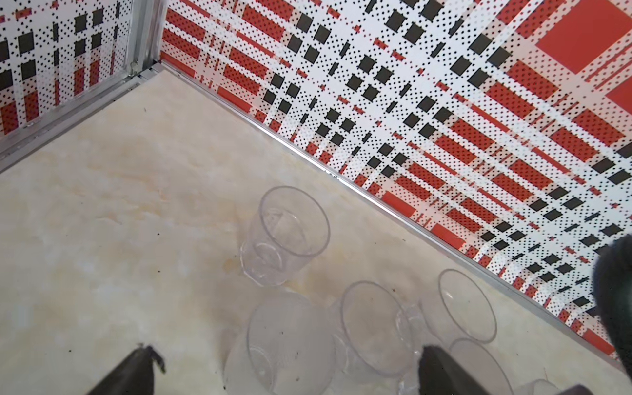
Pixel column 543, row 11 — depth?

41.7 cm

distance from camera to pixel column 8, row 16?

29.3 cm

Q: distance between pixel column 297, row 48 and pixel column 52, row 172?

36.7 cm

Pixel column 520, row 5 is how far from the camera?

41.7 cm

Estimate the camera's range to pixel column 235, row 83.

56.1 cm

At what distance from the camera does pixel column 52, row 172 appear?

33.2 cm

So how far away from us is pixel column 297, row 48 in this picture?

50.5 cm

